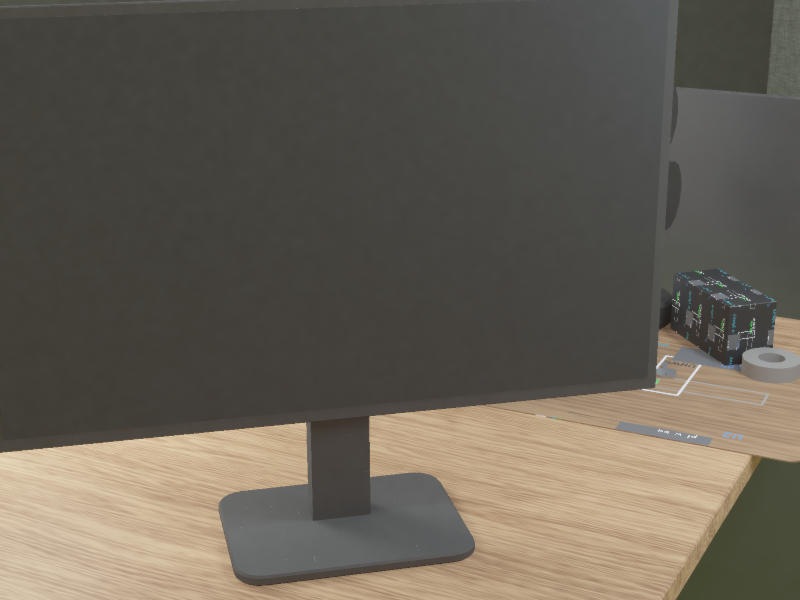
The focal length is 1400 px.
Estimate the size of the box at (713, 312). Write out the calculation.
Actual size ≈ 15.0 cm
Endpoints: (673, 290), (772, 345)
Apparent size = √((772 - 673)² + (345 - 290)²) = 113 px
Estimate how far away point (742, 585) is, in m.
2.143
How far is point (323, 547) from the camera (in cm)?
125.8
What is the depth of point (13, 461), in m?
1.452
